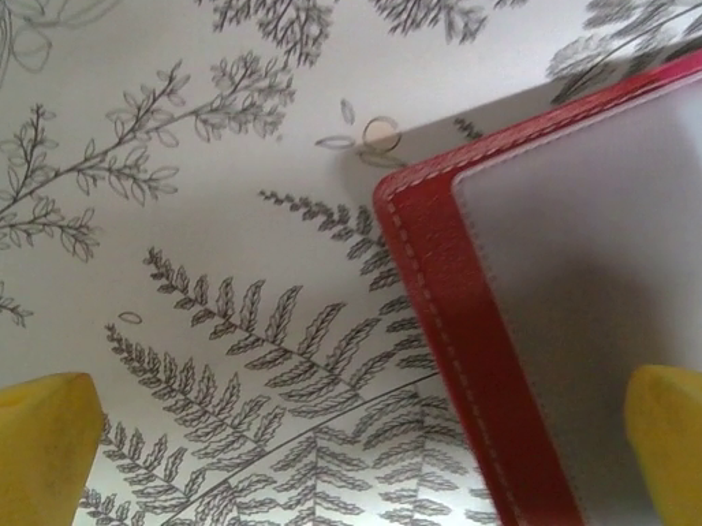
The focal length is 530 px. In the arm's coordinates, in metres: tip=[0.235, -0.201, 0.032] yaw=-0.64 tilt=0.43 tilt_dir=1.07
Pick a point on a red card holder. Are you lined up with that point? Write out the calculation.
Red card holder: at (466, 238)
Going straight down, the gripper lands at: (366, 357)
Error right in the image ~ 0.021 m
Error up in the image ~ 0.026 m
Image right, in the arm's axes = (cos(yaw), sin(yaw)) = (cos(-0.64), sin(-0.64)) = (0.802, -0.597)
Image up, in the arm's axes = (-sin(yaw), cos(yaw)) = (0.597, 0.802)
Move = error right * image right + error up * image up = 0.021 * (0.802, -0.597) + 0.026 * (0.597, 0.802) = (0.032, 0.008) m
Goal = tip + move = (0.235, -0.201) + (0.032, 0.008) = (0.267, -0.193) m
Length of the move = sqrt(0.032**2 + 0.008**2) = 0.033 m
Lined up (within 0.02 m)? 0.033 >= 0.02, so no
